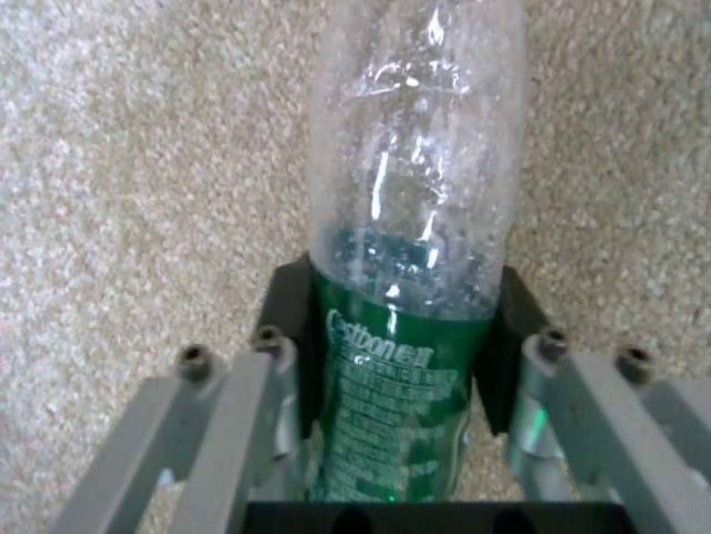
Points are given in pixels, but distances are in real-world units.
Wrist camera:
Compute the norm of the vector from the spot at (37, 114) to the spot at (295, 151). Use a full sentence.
In the real scene, the spot at (37, 114) and the spot at (295, 151) are separated by 10.4 cm, point to point.
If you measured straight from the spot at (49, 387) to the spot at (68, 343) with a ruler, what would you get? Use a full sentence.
The estimated distance from the spot at (68, 343) to the spot at (49, 387) is 2.1 cm.
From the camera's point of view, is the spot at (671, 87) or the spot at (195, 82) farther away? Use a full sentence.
Of the spot at (195, 82) and the spot at (671, 87), the more distant from the viewpoint is the spot at (195, 82).
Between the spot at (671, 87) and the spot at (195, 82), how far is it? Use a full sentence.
The 3D distance between the spot at (195, 82) and the spot at (671, 87) comes to 15.4 cm.
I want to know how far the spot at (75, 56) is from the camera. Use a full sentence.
The estimated depth of the spot at (75, 56) from the camera is 13.3 cm.
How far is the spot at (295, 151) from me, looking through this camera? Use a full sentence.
The depth of the spot at (295, 151) is 12.7 cm.
